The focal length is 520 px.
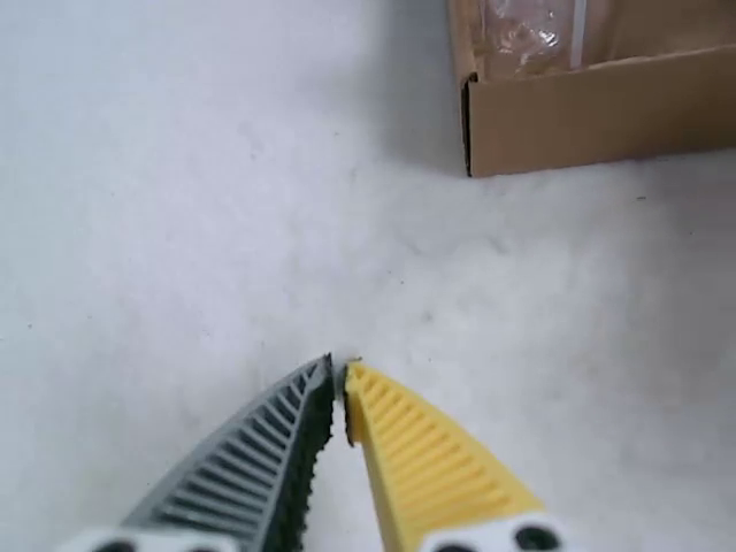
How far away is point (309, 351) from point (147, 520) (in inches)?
4.38

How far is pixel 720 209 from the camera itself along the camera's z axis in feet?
0.608

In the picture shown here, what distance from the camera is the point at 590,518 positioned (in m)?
0.149

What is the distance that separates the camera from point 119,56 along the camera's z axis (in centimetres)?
29.4

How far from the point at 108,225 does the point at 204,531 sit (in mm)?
194

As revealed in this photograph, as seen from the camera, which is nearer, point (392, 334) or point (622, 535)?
point (622, 535)

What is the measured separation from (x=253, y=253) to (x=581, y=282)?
12.7 centimetres

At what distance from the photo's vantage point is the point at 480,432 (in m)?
0.166

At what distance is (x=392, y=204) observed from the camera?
0.699ft

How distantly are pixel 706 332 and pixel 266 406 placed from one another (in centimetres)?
14.2

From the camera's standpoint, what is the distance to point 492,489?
8.7 cm

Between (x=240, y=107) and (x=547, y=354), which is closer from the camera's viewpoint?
(x=547, y=354)

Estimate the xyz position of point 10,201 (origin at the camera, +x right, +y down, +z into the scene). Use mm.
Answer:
(-176, -38, 256)

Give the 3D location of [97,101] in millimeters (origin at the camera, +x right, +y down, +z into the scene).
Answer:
(-145, -95, 280)

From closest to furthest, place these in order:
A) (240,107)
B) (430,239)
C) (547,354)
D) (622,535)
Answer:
(622,535)
(547,354)
(430,239)
(240,107)

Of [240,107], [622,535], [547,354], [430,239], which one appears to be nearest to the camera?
[622,535]

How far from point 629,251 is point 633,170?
0.036 m

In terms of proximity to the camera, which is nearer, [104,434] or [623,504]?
[623,504]

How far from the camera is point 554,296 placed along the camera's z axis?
0.597 feet

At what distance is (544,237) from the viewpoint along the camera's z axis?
19.3cm

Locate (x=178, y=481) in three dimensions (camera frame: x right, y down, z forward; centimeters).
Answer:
(-3.2, 3.4, 8.7)

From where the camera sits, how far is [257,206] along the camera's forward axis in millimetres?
226

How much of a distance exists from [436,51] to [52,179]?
0.198 metres
